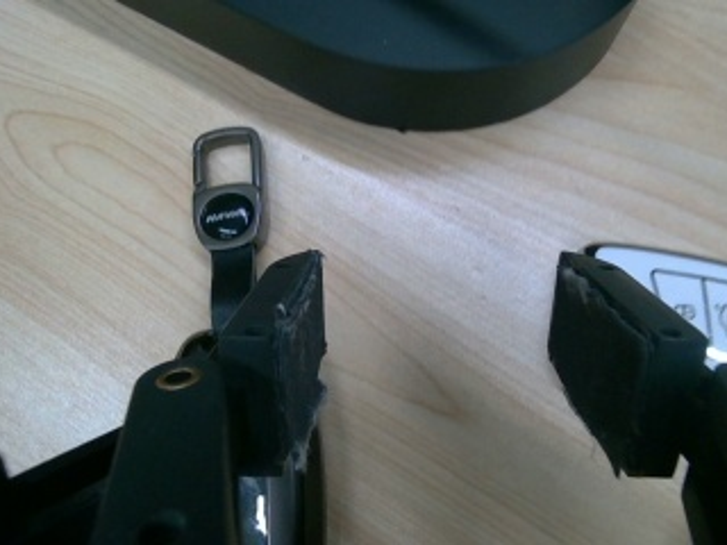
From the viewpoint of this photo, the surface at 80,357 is 14.6 cm away.
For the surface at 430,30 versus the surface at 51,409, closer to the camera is the surface at 51,409.
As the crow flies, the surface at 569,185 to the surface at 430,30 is 7.3 cm.
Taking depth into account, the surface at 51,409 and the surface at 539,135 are 16.8 cm apart.
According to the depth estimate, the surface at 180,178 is 16.2 cm from the camera.
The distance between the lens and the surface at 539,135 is 15.9 cm.
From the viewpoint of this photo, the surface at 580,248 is 14.7 cm away.
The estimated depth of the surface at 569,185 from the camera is 15.3 cm.
